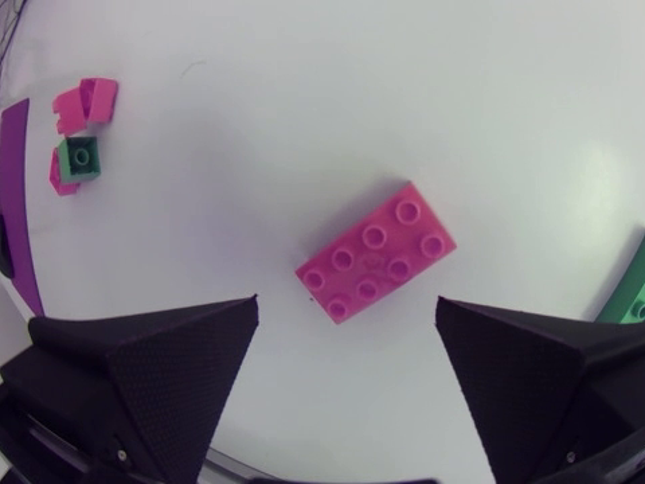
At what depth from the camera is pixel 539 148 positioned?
0.105m

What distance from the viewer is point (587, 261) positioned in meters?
0.108

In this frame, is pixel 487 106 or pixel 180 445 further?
pixel 487 106

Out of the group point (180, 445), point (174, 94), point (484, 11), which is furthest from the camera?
point (174, 94)

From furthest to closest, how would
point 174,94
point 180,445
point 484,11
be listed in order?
point 174,94 → point 484,11 → point 180,445

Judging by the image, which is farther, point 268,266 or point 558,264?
point 268,266

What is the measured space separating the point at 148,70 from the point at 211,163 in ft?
0.293

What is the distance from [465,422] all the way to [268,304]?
0.460 feet

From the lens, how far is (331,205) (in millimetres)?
141

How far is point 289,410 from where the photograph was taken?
185mm

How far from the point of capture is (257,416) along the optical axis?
197 millimetres

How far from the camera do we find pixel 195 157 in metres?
0.158

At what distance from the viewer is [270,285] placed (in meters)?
0.162

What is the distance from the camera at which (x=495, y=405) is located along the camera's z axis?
0.068 m

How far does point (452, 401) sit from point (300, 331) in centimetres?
9.7

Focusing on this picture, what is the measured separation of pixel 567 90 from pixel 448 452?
0.739ft

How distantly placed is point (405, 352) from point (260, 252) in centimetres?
9.2

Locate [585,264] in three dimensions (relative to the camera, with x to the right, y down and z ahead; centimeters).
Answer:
(12.8, 1.3, 10.9)

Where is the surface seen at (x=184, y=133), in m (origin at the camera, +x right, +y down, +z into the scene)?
(-0.081, -0.061, 0.157)

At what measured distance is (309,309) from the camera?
6.24 inches

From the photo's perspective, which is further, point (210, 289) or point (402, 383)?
point (210, 289)

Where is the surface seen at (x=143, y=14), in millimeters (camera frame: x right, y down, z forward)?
(-137, -161, 147)

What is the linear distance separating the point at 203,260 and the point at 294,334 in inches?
2.69
